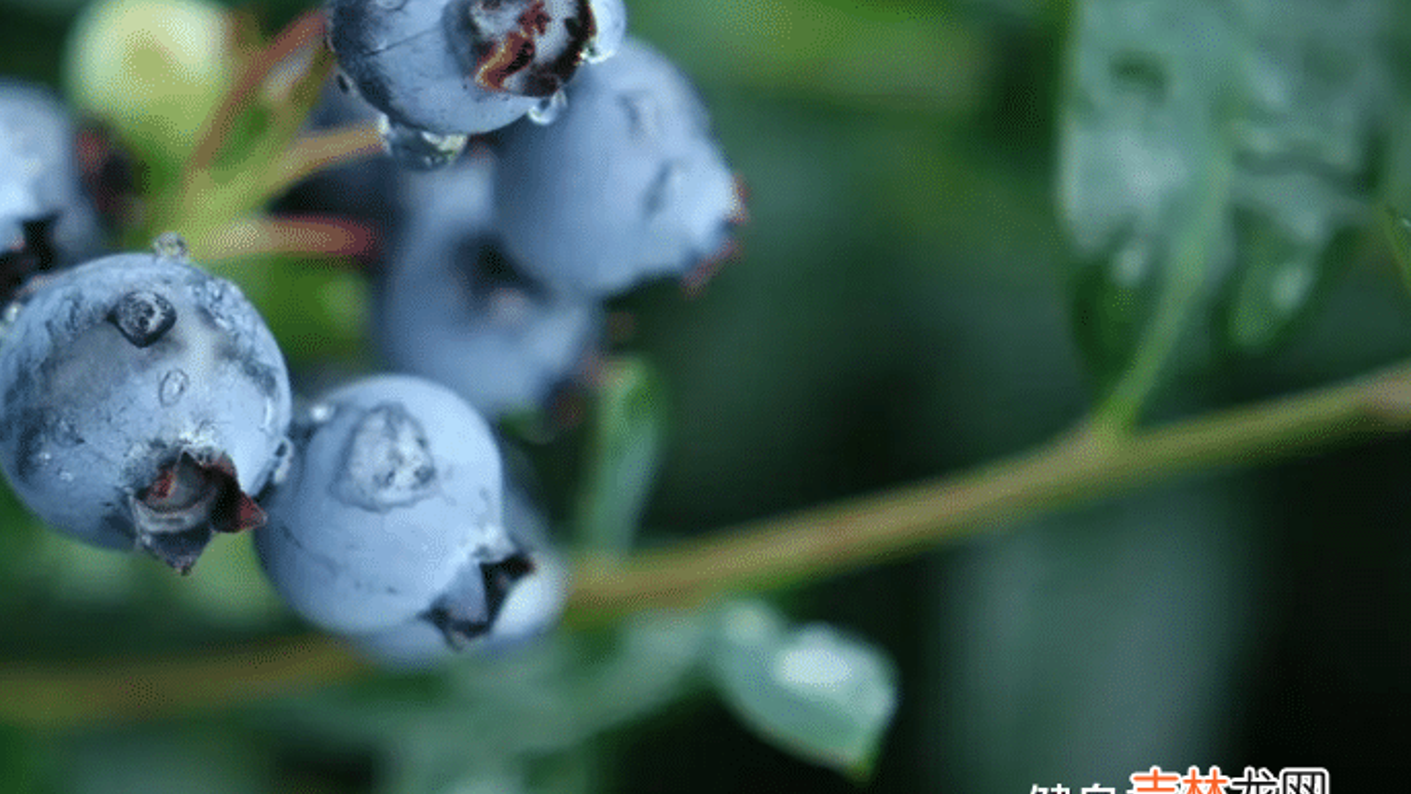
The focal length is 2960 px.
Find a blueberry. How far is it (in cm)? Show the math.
Location: (138, 404)
Edge pixels: (33, 286), (247, 527)
Span in the image = √((247 − 33)² + (527 − 286)²) = 322 px
Physical span ≈ 1.4 cm
Distance = focal length × physical span / span in the image = 2960 × 1.4 / 322 = 12.9 cm
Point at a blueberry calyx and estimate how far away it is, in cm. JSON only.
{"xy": [531, 25], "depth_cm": 12.3}
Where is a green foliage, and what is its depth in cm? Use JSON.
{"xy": [1222, 83], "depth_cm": 16.5}
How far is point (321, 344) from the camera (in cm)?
16.4
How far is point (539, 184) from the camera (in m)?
0.140
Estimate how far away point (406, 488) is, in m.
0.131
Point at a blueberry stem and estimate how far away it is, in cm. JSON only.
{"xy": [288, 237], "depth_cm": 15.1}
